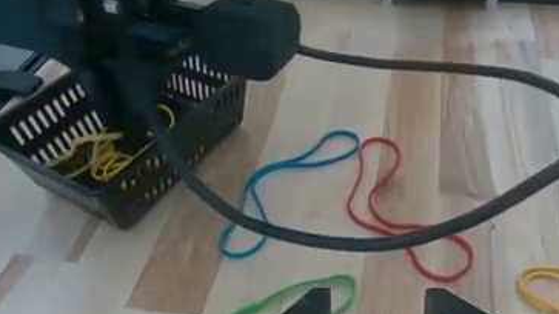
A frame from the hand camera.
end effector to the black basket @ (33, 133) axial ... 0.239 m
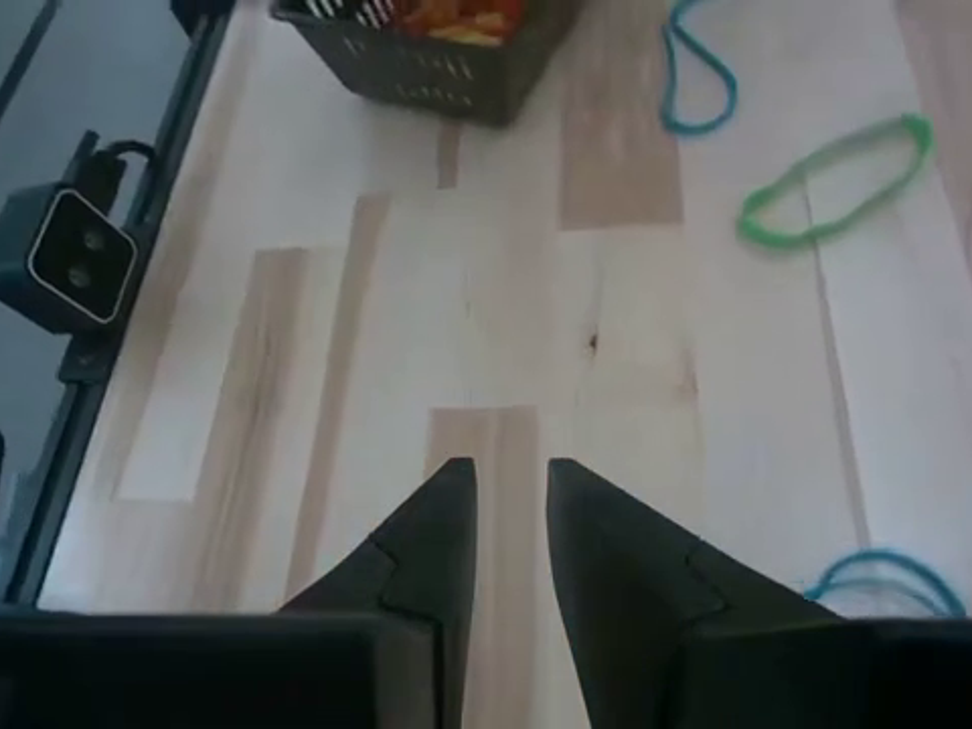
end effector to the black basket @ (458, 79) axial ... 0.184 m
